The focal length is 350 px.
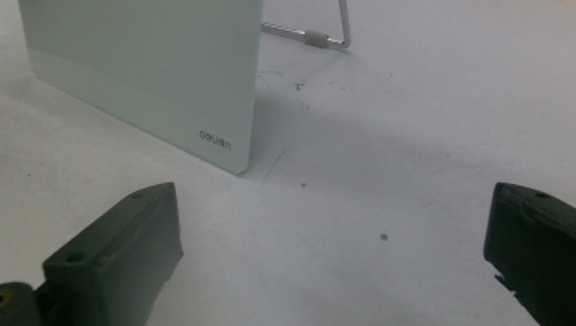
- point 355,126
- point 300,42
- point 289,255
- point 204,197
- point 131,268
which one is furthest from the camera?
point 300,42

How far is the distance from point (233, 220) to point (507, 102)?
0.170 meters

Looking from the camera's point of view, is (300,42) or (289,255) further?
(300,42)

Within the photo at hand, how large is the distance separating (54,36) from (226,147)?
6.09 inches

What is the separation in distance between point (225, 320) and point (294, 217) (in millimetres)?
51

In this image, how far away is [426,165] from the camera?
16.9 centimetres

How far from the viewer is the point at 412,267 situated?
13.1cm

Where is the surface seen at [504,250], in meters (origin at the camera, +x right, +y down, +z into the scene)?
(0.054, 0.022, 0.084)

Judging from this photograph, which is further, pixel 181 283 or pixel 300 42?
pixel 300 42

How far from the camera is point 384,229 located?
0.144m

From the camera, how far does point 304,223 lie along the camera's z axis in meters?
0.150

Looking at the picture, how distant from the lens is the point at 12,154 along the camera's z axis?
0.669ft

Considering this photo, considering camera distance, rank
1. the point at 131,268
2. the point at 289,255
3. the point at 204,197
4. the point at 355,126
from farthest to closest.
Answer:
1. the point at 355,126
2. the point at 204,197
3. the point at 289,255
4. the point at 131,268

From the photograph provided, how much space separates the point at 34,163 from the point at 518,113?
270 mm

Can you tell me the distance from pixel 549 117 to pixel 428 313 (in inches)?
5.60

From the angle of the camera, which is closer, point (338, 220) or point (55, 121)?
point (338, 220)

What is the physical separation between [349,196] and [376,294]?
4.8 centimetres

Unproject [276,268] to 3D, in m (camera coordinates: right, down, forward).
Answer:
(-0.004, 0.042, 0.136)

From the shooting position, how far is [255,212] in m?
0.158

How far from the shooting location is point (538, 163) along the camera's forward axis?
164mm

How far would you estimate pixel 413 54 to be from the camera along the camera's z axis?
24.9 centimetres

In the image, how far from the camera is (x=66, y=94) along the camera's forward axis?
247mm

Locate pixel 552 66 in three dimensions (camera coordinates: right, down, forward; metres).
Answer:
(0.174, -0.063, 0.224)
